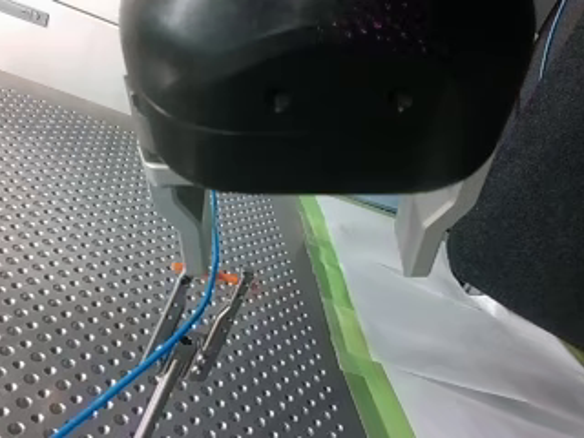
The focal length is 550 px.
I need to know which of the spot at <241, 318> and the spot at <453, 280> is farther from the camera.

The spot at <453, 280>

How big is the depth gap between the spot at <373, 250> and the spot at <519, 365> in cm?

10.9cm

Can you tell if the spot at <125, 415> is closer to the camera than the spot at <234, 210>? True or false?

True

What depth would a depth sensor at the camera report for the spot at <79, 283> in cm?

44.8cm

